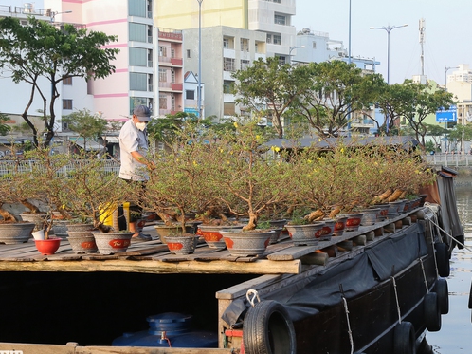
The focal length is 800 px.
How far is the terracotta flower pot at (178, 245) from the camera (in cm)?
693.4
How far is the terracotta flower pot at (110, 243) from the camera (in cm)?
683.6
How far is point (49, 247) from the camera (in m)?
7.00
